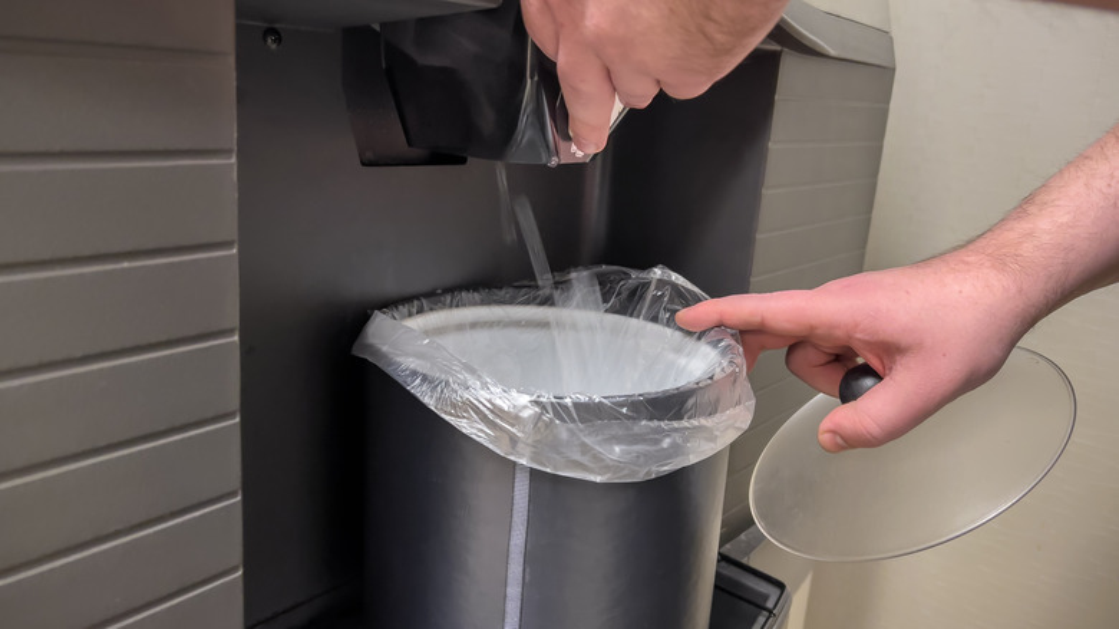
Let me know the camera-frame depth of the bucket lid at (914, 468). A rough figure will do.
Depth: 59 centimeters.

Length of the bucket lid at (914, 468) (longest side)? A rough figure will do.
About 18 centimeters.

